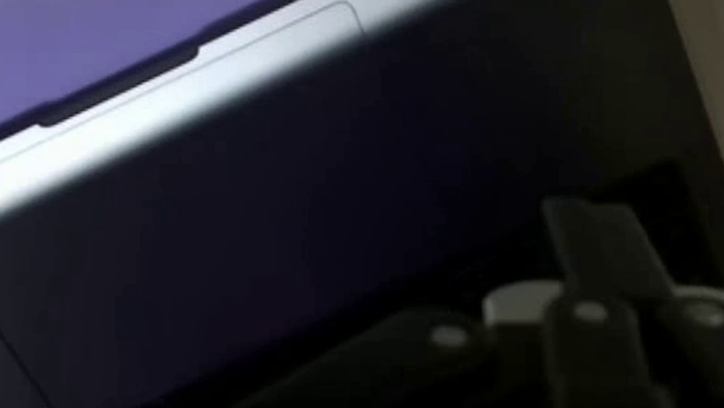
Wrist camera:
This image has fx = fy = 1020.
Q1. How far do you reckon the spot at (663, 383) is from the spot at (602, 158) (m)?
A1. Around 0.193 meters.

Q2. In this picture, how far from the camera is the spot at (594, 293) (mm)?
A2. The spot at (594, 293) sits about 133 millimeters away.

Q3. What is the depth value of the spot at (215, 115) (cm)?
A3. The camera is 29.1 centimeters from the spot at (215, 115).

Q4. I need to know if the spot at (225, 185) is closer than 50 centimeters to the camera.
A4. Yes.

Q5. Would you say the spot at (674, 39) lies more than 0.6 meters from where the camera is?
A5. No.

